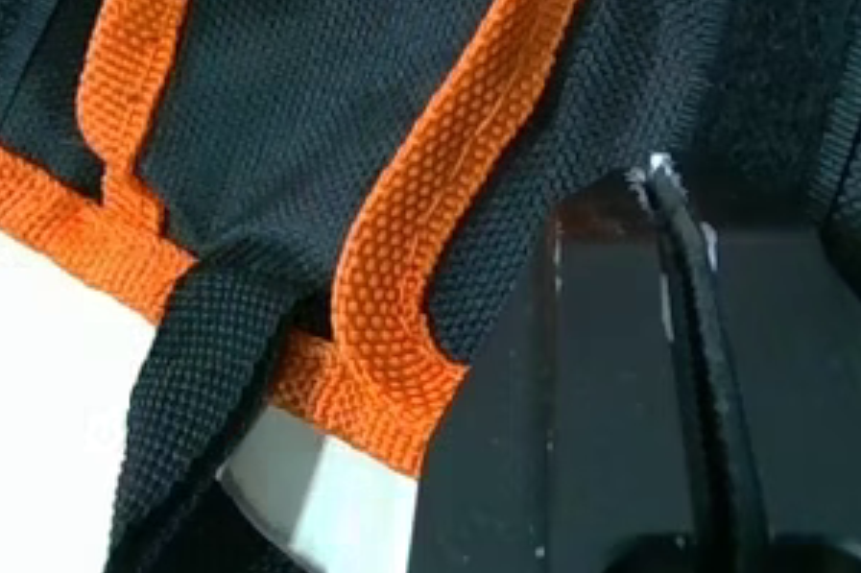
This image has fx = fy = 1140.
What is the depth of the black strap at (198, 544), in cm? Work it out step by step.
True size: about 1.7 cm
Opposite edges: (113, 529), (294, 562)
Size in the image = sqrt((294 - 113)^2 + (562 - 529)^2) = 184 px
Distance from the camera = focal length * true size / size in the image = 1140 * 1.7 / 184 = 10.5 cm
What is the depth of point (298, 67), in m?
0.126
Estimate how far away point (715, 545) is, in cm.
6.2
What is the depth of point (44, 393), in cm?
13.4
